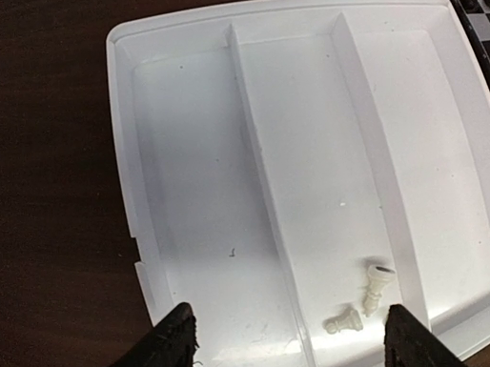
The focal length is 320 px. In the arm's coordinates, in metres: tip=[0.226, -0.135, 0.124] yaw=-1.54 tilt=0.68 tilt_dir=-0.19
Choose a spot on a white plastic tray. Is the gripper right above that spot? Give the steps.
White plastic tray: at (308, 139)
Going straight down, the gripper lands at: (262, 276)
Gap right in the picture ≈ 0.030 m
Gap up in the picture ≈ 0.094 m
Picture right, in the arm's axes = (cos(yaw), sin(yaw)) = (cos(-1.54), sin(-1.54)) = (0.031, -1.000)
Picture up, in the arm's axes = (-sin(yaw), cos(yaw)) = (1.000, 0.031)
Move = gap right × picture right + gap up × picture up = 0.030 × (0.031, -1.000) + 0.094 × (1.000, 0.031) = (0.095, -0.027) m
Goal = tip + move = (0.226, -0.135) + (0.095, -0.027) = (0.321, -0.162) m
Length of the move = √(0.095² + (-0.027)²) = 0.099 m
Lined up (within 0.02 m)? 0.099 ≥ 0.02, so no
